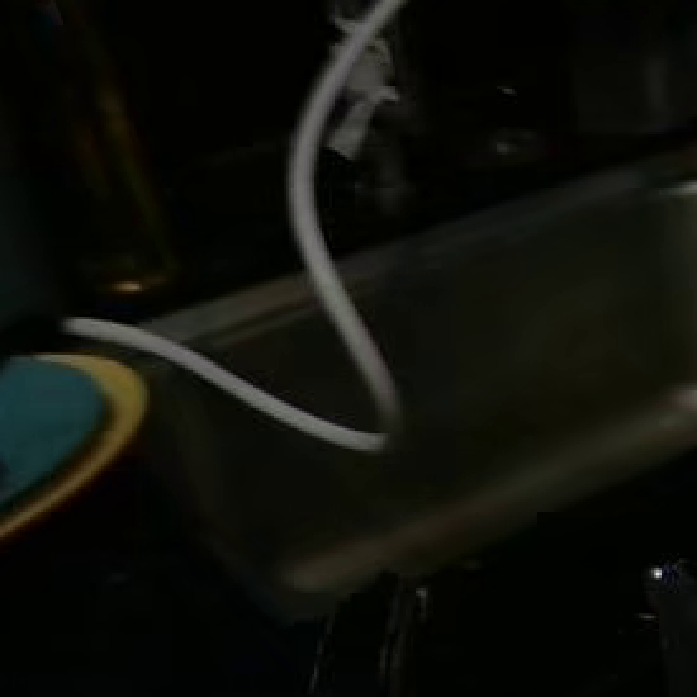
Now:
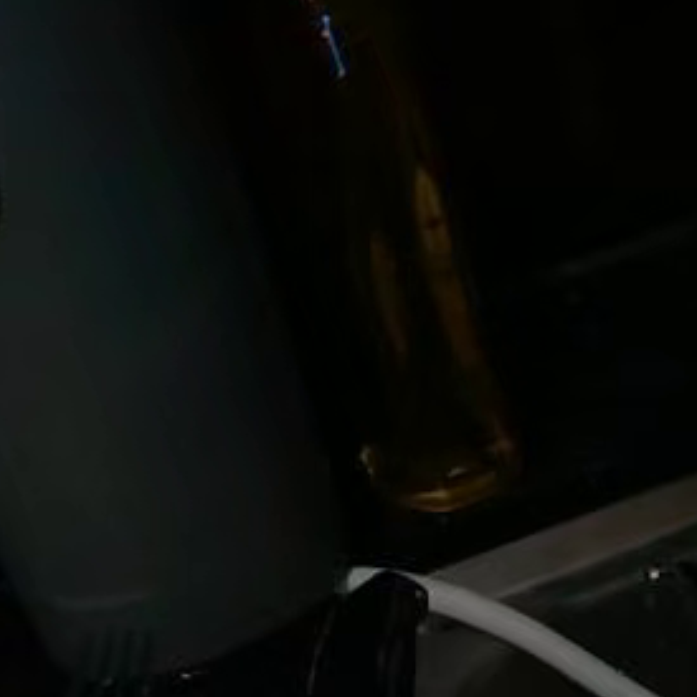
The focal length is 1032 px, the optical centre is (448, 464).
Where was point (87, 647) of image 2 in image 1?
out of view
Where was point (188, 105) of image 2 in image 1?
out of view
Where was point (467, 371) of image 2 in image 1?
[143, 209]
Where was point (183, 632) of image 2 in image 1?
out of view
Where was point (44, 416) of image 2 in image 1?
out of view
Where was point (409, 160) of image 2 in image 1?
[99, 76]
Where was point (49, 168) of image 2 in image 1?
out of view
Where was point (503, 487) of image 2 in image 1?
[170, 284]
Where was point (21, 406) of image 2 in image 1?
out of view
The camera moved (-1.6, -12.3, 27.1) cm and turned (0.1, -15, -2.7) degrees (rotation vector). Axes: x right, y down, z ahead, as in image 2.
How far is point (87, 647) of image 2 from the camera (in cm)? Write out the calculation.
Same point in image 1: out of view, so can't triangulate
Depth ≈ 31.5 cm
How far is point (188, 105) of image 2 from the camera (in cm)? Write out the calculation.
Same point in image 1: out of view, so can't triangulate
Depth ≈ 28.4 cm
